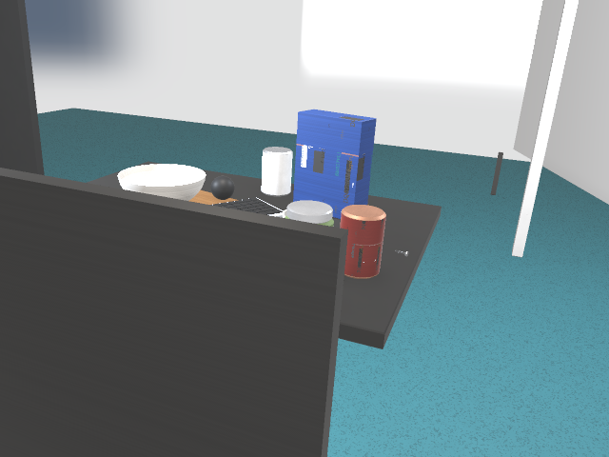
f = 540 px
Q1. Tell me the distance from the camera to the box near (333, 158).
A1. 1.17 m.

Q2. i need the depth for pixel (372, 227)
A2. Somewhere near 0.88 m.

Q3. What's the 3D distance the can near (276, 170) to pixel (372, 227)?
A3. About 0.48 m, straight-line.

